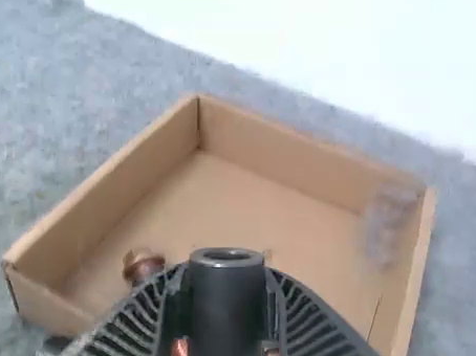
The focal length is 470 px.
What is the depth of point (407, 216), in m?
0.248
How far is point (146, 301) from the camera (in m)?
0.102
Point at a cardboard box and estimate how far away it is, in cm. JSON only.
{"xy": [308, 164], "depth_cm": 27.6}
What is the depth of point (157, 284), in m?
0.109
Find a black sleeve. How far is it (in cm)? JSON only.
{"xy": [223, 331], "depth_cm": 10.6}
